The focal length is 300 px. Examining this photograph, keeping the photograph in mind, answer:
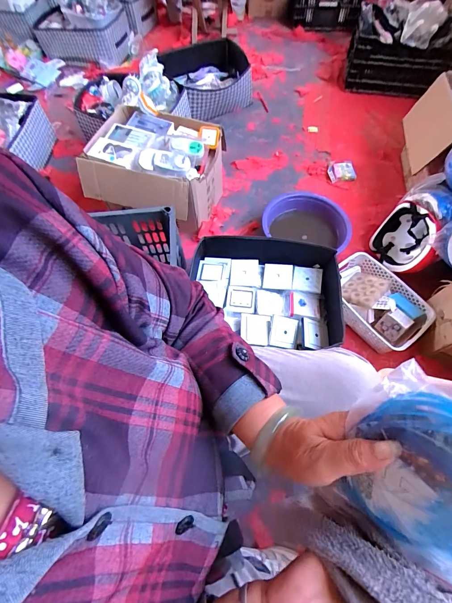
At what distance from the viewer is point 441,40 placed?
4.245ft

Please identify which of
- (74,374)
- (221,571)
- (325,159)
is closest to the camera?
(74,374)

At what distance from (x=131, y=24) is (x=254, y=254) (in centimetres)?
219.1

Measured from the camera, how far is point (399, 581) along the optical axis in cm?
20.9

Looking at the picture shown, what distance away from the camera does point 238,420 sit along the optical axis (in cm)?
29.6

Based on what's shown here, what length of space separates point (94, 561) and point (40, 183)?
248 mm

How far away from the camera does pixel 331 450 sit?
230 millimetres

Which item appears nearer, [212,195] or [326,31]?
[212,195]

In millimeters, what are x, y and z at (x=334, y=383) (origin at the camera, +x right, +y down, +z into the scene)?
(145, 110, 398)

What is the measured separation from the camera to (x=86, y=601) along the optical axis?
17.1cm

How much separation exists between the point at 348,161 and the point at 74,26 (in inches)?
75.55

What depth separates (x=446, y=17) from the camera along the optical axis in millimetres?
1263

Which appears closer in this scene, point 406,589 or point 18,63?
point 406,589

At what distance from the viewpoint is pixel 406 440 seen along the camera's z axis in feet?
0.67

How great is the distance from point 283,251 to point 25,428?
820 mm

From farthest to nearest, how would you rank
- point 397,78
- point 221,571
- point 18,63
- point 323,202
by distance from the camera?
1. point 18,63
2. point 397,78
3. point 323,202
4. point 221,571

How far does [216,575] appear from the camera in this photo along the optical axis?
339 millimetres

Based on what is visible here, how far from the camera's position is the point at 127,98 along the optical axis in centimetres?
123.1

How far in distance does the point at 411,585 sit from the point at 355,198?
1254 mm

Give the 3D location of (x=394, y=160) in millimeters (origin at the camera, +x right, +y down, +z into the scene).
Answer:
(706, -591, 1249)

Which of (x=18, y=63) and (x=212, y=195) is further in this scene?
(x=18, y=63)

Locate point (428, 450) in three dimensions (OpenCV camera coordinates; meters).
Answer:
(0.133, 0.097, 0.194)

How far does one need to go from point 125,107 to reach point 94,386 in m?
1.20
